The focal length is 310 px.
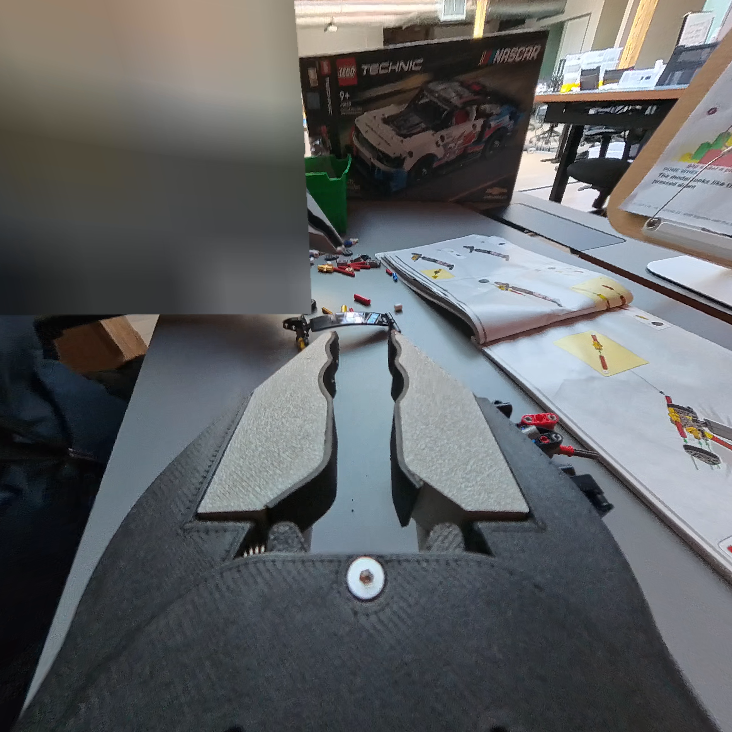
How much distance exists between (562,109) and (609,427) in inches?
99.43

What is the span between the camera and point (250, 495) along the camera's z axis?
66 mm

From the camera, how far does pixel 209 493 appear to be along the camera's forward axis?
0.067 m

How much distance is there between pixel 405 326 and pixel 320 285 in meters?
0.154

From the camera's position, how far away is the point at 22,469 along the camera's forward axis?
0.196 m

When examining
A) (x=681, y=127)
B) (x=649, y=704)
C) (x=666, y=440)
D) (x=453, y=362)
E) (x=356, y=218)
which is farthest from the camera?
(x=356, y=218)

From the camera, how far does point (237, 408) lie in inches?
3.53

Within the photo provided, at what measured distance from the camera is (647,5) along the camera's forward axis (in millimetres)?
4419

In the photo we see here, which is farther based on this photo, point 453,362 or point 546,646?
point 453,362

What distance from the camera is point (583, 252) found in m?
0.469

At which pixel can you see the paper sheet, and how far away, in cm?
[700,170], 31.9 cm

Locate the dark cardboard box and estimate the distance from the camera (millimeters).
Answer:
[419, 114], 627 millimeters

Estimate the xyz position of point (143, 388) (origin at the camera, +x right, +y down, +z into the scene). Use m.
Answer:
(-0.209, 0.021, 0.291)

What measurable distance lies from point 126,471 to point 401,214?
642 millimetres

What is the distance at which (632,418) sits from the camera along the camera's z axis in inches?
9.16

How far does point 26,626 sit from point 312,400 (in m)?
0.298

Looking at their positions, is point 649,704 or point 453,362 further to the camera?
point 453,362

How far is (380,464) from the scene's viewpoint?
0.719 feet

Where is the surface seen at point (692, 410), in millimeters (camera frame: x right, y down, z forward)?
(244, 33, 234)
